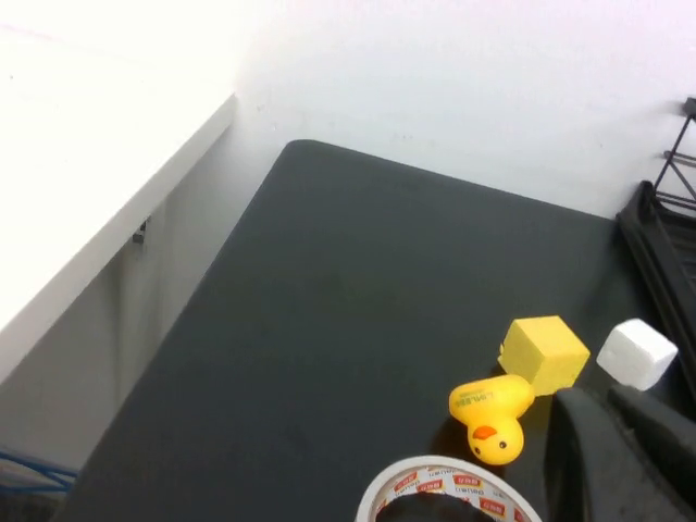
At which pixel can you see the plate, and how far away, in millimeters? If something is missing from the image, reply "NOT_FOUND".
NOT_FOUND
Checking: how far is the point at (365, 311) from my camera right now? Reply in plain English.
The depth of the point at (365, 311) is 448 mm.
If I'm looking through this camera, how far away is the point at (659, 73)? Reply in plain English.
From where the picture was taken, the point at (659, 73) is about 612 mm away.
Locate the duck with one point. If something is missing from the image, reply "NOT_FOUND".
(492, 410)
